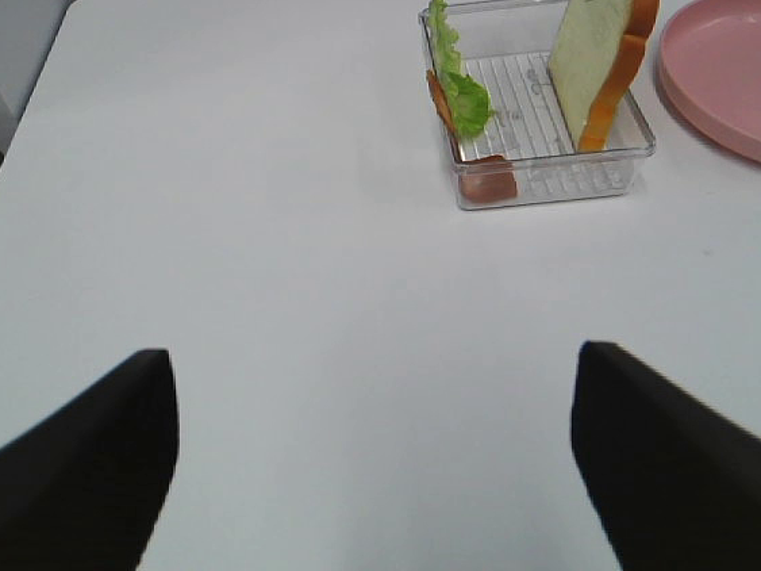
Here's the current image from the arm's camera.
(1) How much farther forward along the approach axis is the bread slice seen at 598,53 than the fingertips?
Options: 7.5 centimetres | 37.1 centimetres | 21.8 centimetres | 12.8 centimetres
Solution: 37.1 centimetres
(2) How far left/right must the TCP travel to sit in line with the bread slice seen at 598,53?
Options: right by 16.2 centimetres | left by 16.2 centimetres
Solution: right by 16.2 centimetres
